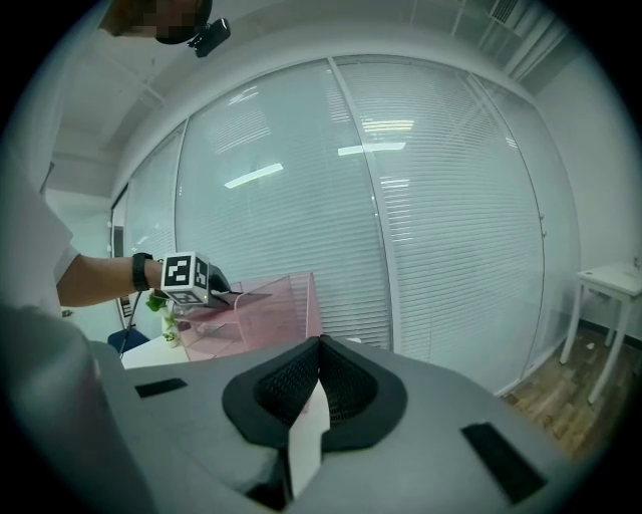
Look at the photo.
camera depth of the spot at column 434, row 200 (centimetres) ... 51.8
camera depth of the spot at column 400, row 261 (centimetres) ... 53.9
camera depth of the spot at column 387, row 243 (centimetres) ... 53.6
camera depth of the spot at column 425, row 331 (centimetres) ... 53.0
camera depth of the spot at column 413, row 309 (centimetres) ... 53.6
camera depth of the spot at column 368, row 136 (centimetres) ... 54.5
